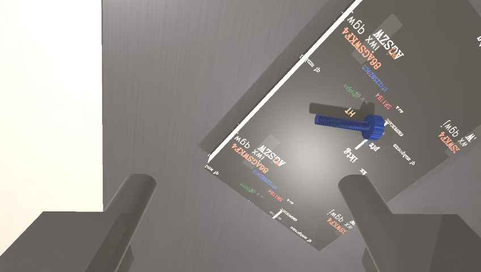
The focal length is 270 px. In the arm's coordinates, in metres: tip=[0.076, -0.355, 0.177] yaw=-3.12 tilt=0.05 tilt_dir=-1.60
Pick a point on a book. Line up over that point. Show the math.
Book: pixel (357, 80)
Where the gripper would land: (246, 92)
Gap right in the image: about 0.080 m
Gap up in the image: about 0.015 m
Image right, in the arm's axes = (cos(yaw), sin(yaw)) = (cos(-3.12), sin(-3.12)) = (-1.000, -0.022)
Image up, in the arm's axes = (-sin(yaw), cos(yaw)) = (0.022, -1.000)
Move = gap right * image right + gap up * image up = 0.080 * (-1.000, -0.022) + 0.015 * (0.022, -1.000) = (-0.080, -0.017) m
Target = tip + move = (0.076, -0.355) + (-0.080, -0.017) = (-0.004, -0.372) m
Length of the move = sqrt((-0.080)^2 + (-0.017)^2) = 0.082 m
Lined up before the move (within 0.02 m)? 0.082 >= 0.02, so no
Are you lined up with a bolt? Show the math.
Bolt: pixel (367, 126)
Where the gripper would land: (246, 92)
Gap right in the image: about 0.089 m
Gap up in the image: about -0.017 m
Image right, in the arm's axes = (cos(yaw), sin(yaw)) = (cos(-3.12), sin(-3.12)) = (-1.000, -0.022)
Image up, in the arm's axes = (-sin(yaw), cos(yaw)) = (0.022, -1.000)
Move = gap right * image right + gap up * image up = 0.089 * (-1.000, -0.022) + (-0.017) * (0.022, -1.000) = (-0.089, 0.015) m
Target = tip + move = (0.076, -0.355) + (-0.089, 0.015) = (-0.013, -0.340) m
Length of the move = sqrt((-0.089)^2 + 0.015^2) = 0.090 m
Lined up (within 0.02 m)? 0.090 >= 0.02, so no
